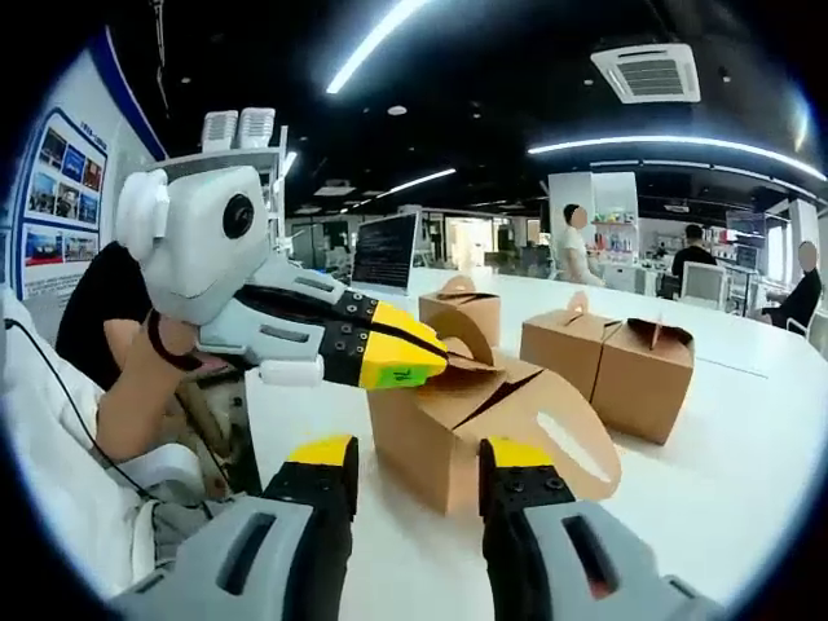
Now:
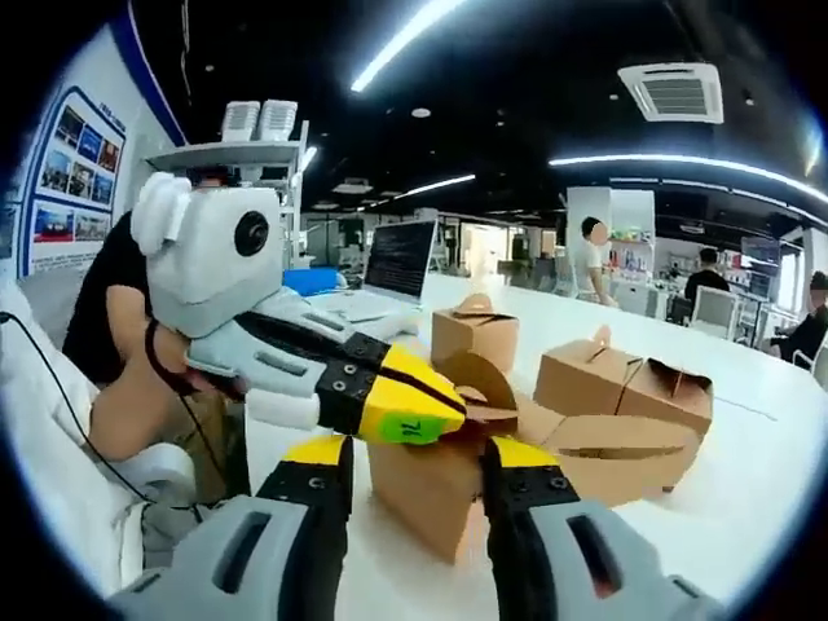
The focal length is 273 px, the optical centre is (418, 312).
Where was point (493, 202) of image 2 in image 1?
[475, 194]
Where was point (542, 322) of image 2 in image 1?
[525, 301]
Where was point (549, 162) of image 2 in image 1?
[527, 151]
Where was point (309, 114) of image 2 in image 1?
[287, 119]
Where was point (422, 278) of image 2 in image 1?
[407, 270]
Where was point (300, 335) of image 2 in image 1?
[296, 302]
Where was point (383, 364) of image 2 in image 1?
[373, 319]
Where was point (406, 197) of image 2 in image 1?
[389, 195]
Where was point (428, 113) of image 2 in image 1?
[404, 110]
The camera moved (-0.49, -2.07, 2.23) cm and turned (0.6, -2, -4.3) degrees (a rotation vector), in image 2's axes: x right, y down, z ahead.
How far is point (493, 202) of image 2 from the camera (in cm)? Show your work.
Same point in image 1: (475, 194)
Lens distortion: too large to triangulate
Depth ≈ 500.7 cm
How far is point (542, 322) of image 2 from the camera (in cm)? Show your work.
Same point in image 1: (525, 301)
Lens distortion: too large to triangulate
Depth ≈ 68.3 cm
